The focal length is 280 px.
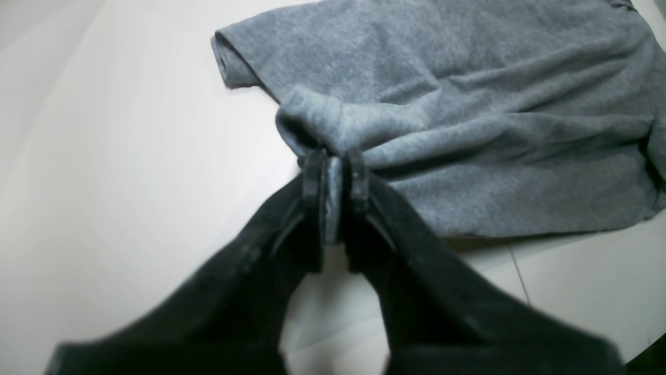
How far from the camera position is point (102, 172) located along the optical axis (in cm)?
23.7

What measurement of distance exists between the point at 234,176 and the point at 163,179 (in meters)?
0.059

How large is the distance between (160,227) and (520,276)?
0.302 metres

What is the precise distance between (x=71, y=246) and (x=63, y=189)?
0.049 meters

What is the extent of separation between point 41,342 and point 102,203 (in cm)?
10.7

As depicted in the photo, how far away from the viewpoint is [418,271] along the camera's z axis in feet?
0.204

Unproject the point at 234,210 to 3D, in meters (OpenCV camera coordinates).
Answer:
(-0.087, 0.017, 0.239)

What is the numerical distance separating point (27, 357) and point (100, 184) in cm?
13.2

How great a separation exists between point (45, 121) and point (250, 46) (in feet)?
0.636

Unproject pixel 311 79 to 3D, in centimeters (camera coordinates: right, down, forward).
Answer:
(-2.2, -9.3, 23.6)

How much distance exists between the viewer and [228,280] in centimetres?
6.1

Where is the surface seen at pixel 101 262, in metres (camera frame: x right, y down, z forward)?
(-0.185, 0.056, 0.218)

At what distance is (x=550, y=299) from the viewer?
23.8 centimetres

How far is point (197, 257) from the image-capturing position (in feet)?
0.741

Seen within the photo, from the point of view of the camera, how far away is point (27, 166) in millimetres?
232

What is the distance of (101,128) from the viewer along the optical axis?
247 millimetres

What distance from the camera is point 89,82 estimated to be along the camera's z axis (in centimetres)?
25.8

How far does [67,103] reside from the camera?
250 mm
